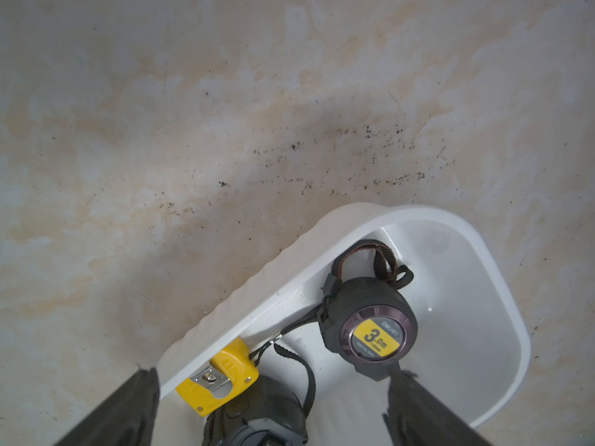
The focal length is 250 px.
If the end effector should aim straight at the dark tape measure at <256, 420>, what in-plane move is needed? Use a full sentence.
Answer:
For a straight-on approach to the dark tape measure at <256, 420>, shift the end effector 5 millimetres to the left and 109 millimetres down.
what correction lines the end effector up with the strap at <311, 386>? horizontal and vertical
Use a full sentence.
Answer:
The gripper is lined up with the strap at <311, 386> once it moves 42 millimetres to the right and 122 millimetres down.
sideways and vertical correction to aim the gripper at the yellow tape measure at <218, 380>? Use a full sentence.
Answer:
Pointing the fingers straight at the yellow tape measure at <218, 380> calls for a shift of 33 millimetres to the left and 83 millimetres down.
What is the projected distance from the fingertips to the yellow tape measure at <218, 380> along the approach direction? Use a full sentence.
Answer:
The approach depth from the fingertips to the yellow tape measure at <218, 380> is about 57 millimetres.
How far does the camera sit from the dark tape measure at <256, 420>? Use a full sentence.
Answer:
The dark tape measure at <256, 420> appears at a camera distance of 185 millimetres.
